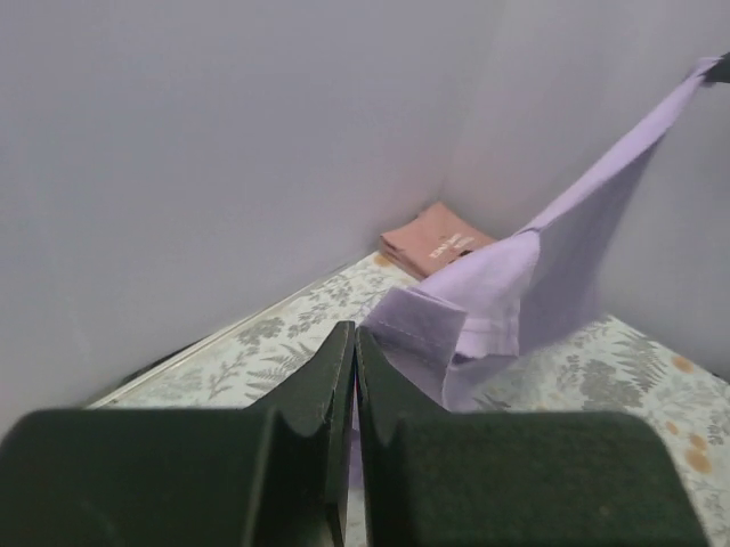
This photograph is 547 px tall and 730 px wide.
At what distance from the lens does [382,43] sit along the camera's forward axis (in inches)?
25.29

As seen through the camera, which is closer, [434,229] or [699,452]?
[699,452]

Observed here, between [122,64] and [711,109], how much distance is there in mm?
840

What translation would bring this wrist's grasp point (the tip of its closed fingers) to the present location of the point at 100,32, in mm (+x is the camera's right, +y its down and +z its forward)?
(-214, -225, 224)

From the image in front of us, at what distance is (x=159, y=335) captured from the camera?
621 mm

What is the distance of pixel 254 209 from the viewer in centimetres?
62.9

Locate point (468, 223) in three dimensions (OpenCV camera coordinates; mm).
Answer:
(258, -124, 1028)

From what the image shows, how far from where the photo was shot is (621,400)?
73.6cm

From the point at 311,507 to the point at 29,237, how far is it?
473 millimetres

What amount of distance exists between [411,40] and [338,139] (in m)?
0.192

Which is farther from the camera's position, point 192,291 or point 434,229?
point 434,229

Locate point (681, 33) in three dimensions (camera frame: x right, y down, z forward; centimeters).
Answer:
(50.8, -38.1, 69.0)

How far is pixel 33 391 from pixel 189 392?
179 mm

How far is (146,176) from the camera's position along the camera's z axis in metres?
0.474

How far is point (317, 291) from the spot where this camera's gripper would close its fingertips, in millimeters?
663

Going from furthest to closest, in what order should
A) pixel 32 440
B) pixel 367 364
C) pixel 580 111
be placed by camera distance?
pixel 580 111 → pixel 367 364 → pixel 32 440

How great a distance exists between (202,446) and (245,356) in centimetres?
67.0

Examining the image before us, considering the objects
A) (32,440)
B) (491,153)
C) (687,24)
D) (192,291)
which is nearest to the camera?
(32,440)

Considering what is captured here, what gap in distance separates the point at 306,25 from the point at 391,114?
0.256 m

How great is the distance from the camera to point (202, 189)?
1.777ft

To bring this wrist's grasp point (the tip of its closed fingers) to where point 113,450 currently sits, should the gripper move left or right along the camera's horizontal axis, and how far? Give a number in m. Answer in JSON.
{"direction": "left", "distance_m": 0.016}

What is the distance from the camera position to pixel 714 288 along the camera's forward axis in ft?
2.654

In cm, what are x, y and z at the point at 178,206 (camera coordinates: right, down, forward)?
(-21.0, -8.4, 52.9)

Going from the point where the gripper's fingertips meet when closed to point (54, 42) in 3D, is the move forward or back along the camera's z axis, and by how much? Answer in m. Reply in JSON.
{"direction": "forward", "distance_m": 0.203}

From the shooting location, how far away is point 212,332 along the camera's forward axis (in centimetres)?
70.4

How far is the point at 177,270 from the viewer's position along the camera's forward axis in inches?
22.87

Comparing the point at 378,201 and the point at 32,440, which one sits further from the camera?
the point at 378,201
